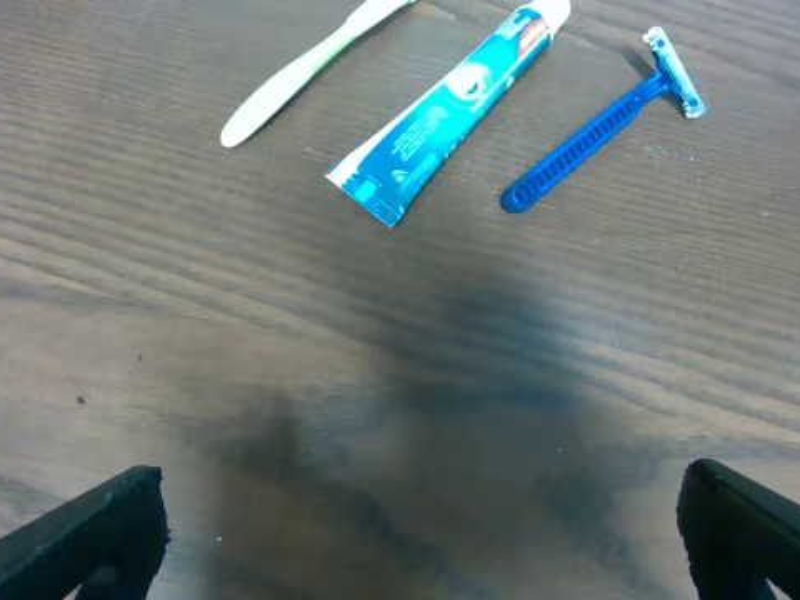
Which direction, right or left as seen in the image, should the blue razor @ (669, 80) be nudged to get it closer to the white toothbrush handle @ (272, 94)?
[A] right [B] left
B

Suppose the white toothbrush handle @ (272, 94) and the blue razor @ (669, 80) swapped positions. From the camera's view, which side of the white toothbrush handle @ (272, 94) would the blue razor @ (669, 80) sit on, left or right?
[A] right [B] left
B

